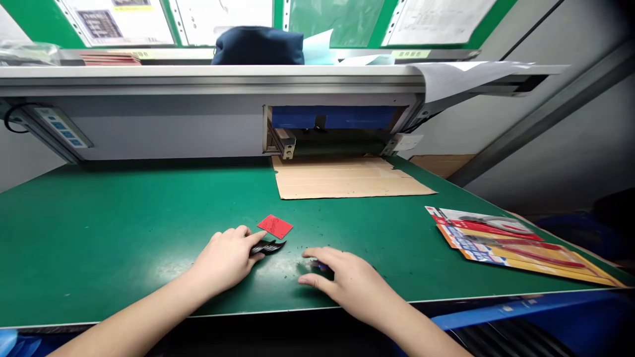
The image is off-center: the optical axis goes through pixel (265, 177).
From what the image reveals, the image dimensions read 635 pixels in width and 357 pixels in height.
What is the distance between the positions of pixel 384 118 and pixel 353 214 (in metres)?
0.548

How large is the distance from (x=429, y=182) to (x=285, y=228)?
0.563 m

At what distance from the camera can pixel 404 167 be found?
64.2 cm

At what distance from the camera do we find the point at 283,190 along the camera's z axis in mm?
501

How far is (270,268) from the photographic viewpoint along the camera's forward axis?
302 millimetres

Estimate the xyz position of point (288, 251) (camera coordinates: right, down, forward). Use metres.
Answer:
(0.048, 0.207, 0.330)

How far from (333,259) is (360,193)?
336mm

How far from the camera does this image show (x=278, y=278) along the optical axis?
287 millimetres

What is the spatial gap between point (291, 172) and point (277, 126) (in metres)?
0.270

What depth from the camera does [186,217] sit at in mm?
420

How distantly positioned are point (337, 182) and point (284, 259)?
1.180 feet

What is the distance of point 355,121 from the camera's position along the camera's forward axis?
0.637m

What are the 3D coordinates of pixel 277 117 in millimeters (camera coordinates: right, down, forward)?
(45, -314, 622)

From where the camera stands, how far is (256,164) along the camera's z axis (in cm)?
67.6

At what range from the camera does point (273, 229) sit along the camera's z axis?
376 millimetres

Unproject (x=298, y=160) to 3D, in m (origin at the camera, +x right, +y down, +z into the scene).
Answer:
(0.141, -0.094, 0.679)

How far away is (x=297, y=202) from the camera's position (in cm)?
45.8
